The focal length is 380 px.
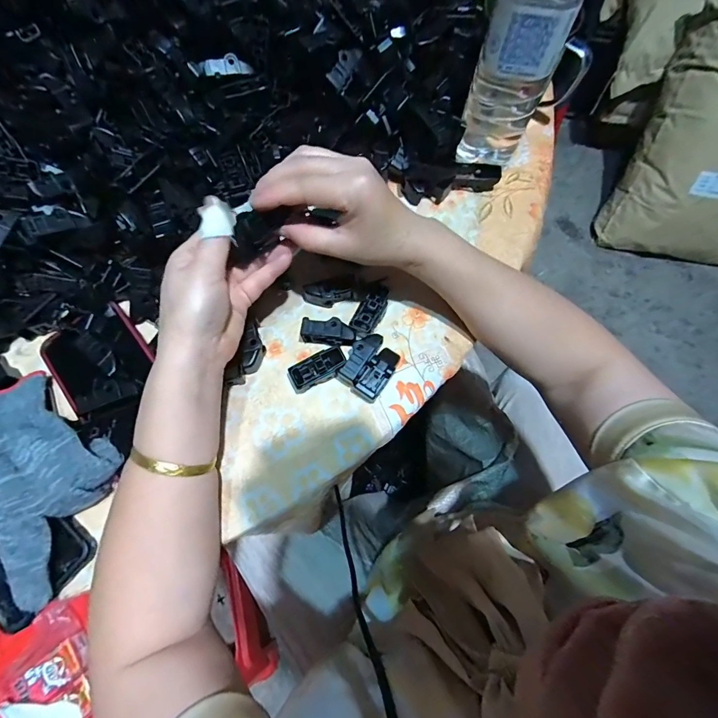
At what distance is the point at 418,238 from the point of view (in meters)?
0.288

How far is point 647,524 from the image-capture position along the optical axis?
24.1 cm

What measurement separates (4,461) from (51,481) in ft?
0.123

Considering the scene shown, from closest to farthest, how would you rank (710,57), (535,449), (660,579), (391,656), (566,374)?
(660,579), (391,656), (566,374), (535,449), (710,57)

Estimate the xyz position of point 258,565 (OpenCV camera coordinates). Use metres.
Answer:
(-0.137, 0.283, 0.523)

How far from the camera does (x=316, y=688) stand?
0.233 meters

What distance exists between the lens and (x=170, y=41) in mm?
358

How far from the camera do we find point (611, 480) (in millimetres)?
267

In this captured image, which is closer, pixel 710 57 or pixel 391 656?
pixel 391 656

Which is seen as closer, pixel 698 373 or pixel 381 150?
pixel 381 150

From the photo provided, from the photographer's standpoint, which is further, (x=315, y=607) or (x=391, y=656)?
(x=315, y=607)

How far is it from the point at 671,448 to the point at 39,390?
483 mm

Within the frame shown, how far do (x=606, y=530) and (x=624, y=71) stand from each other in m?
1.530

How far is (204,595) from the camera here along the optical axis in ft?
0.877

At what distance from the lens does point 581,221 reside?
1374mm

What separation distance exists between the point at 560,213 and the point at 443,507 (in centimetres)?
132.2

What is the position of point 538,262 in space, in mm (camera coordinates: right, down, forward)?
(634, -340, 1348)

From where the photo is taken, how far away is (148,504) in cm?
24.9

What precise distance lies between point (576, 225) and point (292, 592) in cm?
146.2

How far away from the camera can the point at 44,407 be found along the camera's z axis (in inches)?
12.49

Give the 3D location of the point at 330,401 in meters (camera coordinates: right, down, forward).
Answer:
(-0.025, 0.037, 0.336)

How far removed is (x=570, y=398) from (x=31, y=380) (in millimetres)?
470

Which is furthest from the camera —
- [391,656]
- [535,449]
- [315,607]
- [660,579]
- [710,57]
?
[710,57]
